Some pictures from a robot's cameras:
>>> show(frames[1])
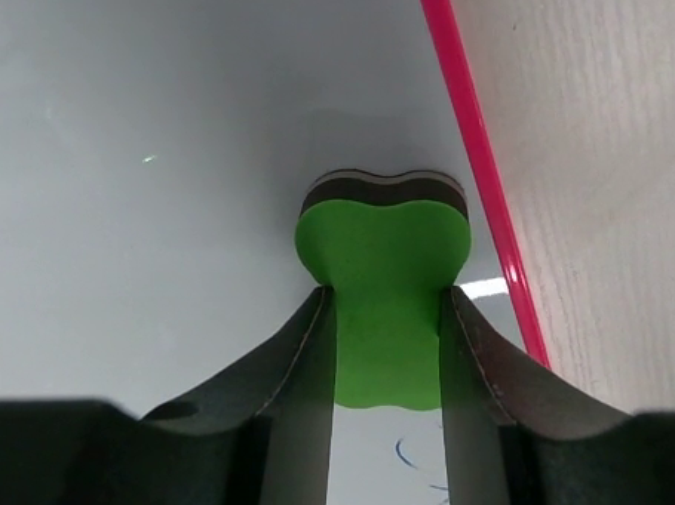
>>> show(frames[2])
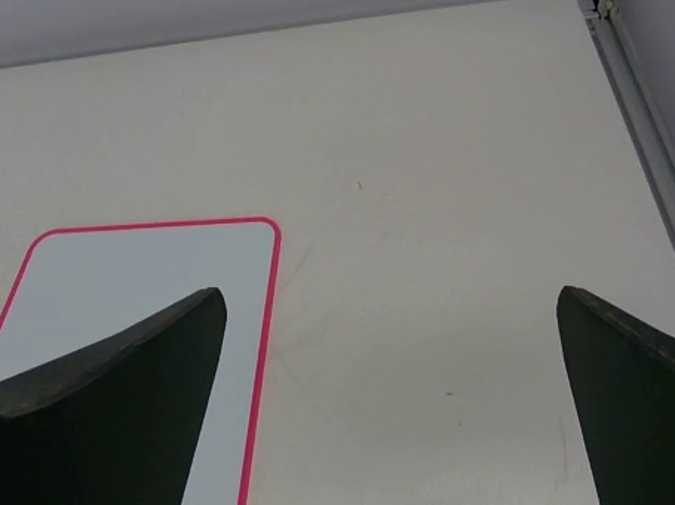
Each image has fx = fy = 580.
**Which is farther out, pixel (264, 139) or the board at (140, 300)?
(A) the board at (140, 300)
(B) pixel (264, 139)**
B

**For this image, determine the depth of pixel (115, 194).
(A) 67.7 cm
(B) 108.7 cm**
A

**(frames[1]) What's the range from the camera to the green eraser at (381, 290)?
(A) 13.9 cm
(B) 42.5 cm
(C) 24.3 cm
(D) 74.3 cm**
A

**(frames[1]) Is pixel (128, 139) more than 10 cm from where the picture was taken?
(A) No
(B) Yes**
B

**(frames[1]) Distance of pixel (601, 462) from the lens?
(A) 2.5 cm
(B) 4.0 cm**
B

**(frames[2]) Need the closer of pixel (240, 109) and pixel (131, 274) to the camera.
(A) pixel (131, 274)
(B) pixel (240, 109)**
A

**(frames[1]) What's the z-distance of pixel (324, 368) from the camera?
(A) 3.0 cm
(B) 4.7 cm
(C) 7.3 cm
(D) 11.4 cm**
D

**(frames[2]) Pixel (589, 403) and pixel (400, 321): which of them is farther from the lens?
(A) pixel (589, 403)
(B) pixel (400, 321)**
B

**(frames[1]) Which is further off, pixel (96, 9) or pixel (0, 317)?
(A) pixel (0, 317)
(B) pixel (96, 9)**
A

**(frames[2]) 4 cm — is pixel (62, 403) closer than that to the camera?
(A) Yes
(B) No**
B

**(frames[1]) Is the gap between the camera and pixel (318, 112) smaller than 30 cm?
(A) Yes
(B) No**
A

